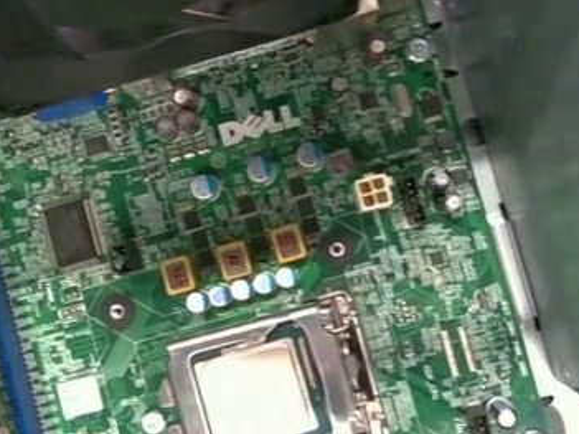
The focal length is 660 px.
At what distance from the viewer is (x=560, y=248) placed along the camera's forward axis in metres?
0.183

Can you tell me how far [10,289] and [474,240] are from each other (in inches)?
6.06

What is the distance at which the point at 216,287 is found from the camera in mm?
207

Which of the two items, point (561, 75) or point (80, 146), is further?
point (80, 146)

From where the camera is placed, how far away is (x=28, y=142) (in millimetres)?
219

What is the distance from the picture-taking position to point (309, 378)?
0.207 meters

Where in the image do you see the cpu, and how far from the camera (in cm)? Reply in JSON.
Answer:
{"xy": [256, 398], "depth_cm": 20.6}

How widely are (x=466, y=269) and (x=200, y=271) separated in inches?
3.40

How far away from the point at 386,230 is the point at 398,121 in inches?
1.41

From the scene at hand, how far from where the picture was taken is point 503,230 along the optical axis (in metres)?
0.219

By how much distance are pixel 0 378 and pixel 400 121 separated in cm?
15.1

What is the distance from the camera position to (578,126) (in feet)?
0.488

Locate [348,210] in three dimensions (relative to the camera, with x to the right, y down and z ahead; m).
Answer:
(0.019, -0.002, 0.214)

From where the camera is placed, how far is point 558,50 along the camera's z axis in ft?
0.487

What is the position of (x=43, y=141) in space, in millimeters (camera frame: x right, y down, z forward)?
(-83, -26, 219)

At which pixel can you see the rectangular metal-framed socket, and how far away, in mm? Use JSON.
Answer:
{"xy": [340, 383], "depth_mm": 206}

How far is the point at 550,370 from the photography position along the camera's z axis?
0.717ft

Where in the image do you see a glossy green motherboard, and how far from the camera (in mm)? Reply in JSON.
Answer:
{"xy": [124, 292], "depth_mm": 216}

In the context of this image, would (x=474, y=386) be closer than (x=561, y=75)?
No
